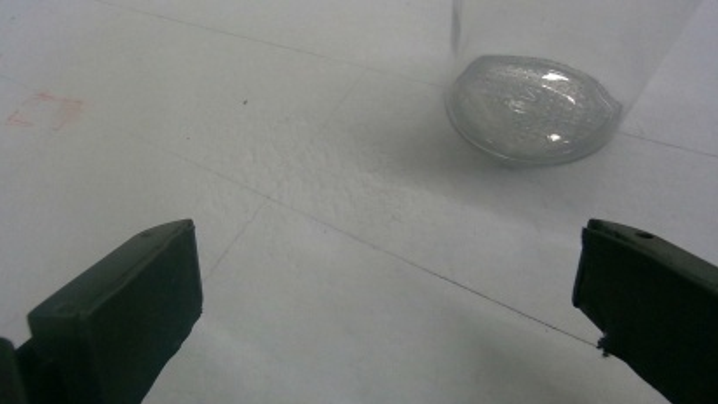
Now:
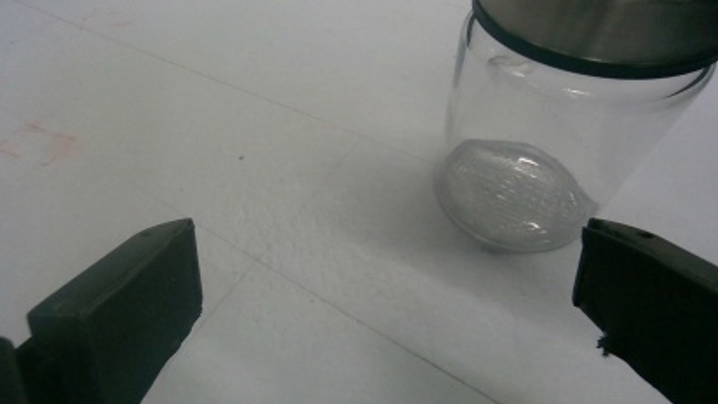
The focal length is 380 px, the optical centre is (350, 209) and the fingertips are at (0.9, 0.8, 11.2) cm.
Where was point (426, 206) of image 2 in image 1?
[438, 129]
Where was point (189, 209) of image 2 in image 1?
[197, 156]
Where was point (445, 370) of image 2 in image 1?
[465, 285]
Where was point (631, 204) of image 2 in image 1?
[663, 102]
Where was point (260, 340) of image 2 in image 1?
[276, 272]
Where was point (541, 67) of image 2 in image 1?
out of view
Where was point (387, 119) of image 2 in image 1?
[392, 47]
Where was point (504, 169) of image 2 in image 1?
[520, 83]
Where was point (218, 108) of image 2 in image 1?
[218, 57]
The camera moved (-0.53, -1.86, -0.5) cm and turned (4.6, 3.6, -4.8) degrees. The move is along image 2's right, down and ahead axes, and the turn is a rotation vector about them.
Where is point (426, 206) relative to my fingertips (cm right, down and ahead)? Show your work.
In image 1: (438, 129)
Lens distortion: small
Without the rotation = (438, 129) rotated by (-4.6, -3.6, 4.8) degrees = (417, 168)
Parallax in y = 168 - 206 = -38 px
Pixels from centre = 168 - 209 = -41 px
Depth = (focal length · move down - pixels from centre · move ahead) / parallax = (380 · (-1.86) - (-41) · (-0.5)) / (-38) = (-706.8 - 20.5) / (-38) = -727.3 / (-38) = 19.1 cm
Right of the camera = (x - centre x) · depth / focal length = (426 - 350) · 19.1 / 380 = 3.8 cm
Down from the camera = (y - centre y) · depth / focal length = (206 - 209) · 19.1 / 380 = -0.2 cm
Offset = (right, down, depth) - fingertips = (3.8, -0.2, 19.1) - (0.9, 0.8, 11.2) = (2.9, -1.0, 7.9) cm
If I closed now, would that point be between the fingertips? no
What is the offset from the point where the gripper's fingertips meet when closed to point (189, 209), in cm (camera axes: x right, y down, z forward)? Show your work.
In image 1: (197, 156)
Lens distortion: small
Without the rotation = (197, 156) rotated by (-4.6, -3.6, 4.8) degrees = (174, 172)
Parallax in y = 172 - 209 = -37 px
Pixels from centre = 172 - 209 = -37 px
Depth = (focal length · move down - pixels from centre · move ahead) / parallax = (380 · (-1.86) - (-37) · (-0.5)) / (-37) = (-706.8 - 18.5) / (-37) = -725.3 / (-37) = 19.6 cm
Right of the camera = (x - centre x) · depth / focal length = (189 - 350) · 19.6 / 380 = -8.3 cm
Down from the camera = (y - centre y) · depth / focal length = (209 - 209) · 19.6 / 380 = 0.0 cm
Offset = (right, down, depth) - fingertips = (-8.3, 0.0, 19.6) - (0.9, 0.8, 11.2) = (-9.2, -0.8, 8.4) cm
If I closed now, would that point be between the fingertips? no
